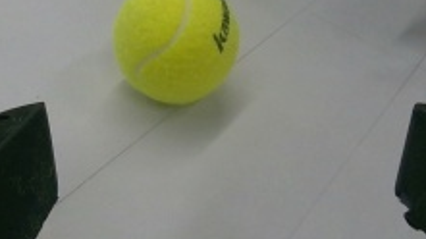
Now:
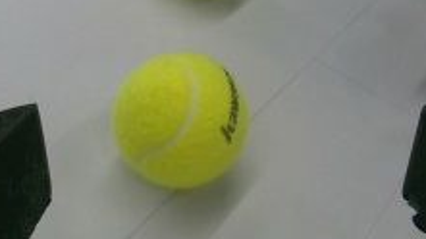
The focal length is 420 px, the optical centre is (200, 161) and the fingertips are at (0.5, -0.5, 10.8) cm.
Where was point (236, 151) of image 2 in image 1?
[228, 66]
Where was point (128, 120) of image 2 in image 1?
[127, 30]
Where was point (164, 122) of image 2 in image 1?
[161, 27]
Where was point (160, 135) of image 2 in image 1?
[158, 40]
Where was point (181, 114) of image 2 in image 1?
[176, 19]
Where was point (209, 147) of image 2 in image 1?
[202, 52]
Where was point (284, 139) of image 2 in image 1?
[275, 73]
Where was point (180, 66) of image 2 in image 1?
out of view
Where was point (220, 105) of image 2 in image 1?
[213, 14]
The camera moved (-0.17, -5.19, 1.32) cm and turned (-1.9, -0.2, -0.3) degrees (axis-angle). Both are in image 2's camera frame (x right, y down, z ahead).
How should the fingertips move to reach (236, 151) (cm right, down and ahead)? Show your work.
Same point in image 1: (228, 66)
Lens distortion: small
Corrected for the turn = (228, 66) rotated by (1.9, 0.2, 0.3) degrees = (230, 51)
Disparity in y = 51 - 151 = -100 px
Pixels from centre = 51 - 161 = -110 px
Depth = (focal length * move down - pixels from centre * move ahead) / disparity = (420 * (-5.19) - (-110) * 1.32) / (-100) = (-2179.8 - (-145.2)) / (-100) = -2034.6 / (-100) = 20.3 cm
Right of the camera = (x - centre x) * depth / focal length = (236 - 200) * 20.3 / 420 = 1.7 cm
Down from the camera = (y - centre y) * depth / focal length = (151 - 161) * 20.3 / 420 = -0.5 cm
From the fingertips = (right, down, depth) - fingertips = (1.7, -0.5, 20.3) - (0.5, -0.5, 10.8) = (1.2, 0.0, 9.5) cm
Would the fingertips close on that exact spot? no
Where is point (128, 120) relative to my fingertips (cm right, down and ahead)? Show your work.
Same point in image 1: (127, 30)
Lens distortion: small
Corrected for the turn = (127, 30) rotated by (1.9, 0.2, 0.3) degrees = (128, 14)
Disparity in y = 14 - 120 = -106 px
Pixels from centre = 14 - 161 = -147 px
Depth = (focal length * move down - pixels from centre * move ahead) / disparity = (420 * (-5.19) - (-147) * 1.32) / (-106) = (-2179.8 - (-194.04)) / (-106) = -1985.76 / (-106) = 18.7 cm
Right of the camera = (x - centre x) * depth / focal length = (128 - 200) * 18.7 / 420 = -3.2 cm
Down from the camera = (y - centre y) * depth / focal length = (120 - 161) * 18.7 / 420 = -1.8 cm
From the fingertips = (right, down, depth) - fingertips = (-3.2, -1.8, 18.7) - (0.5, -0.5, 10.8) = (-3.7, -1.3, 7.9) cm
Would the fingertips close on that exact spot? no
